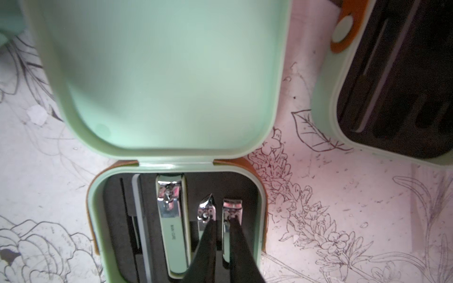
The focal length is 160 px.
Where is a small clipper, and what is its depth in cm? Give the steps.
Pixel: (170, 185)
Edges: (161, 227), (188, 225)
Size in pixels = √((188 − 161)² + (227 − 225)²) = 27 px
Actual size ≈ 1.8 cm
Depth = focal length × actual size ÷ size in pixels = 160 × 1.8 ÷ 27 = 10.7 cm
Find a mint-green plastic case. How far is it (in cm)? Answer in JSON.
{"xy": [164, 74], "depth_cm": 7.8}
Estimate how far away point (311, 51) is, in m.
0.096
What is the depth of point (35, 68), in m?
0.090
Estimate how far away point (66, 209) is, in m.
0.115
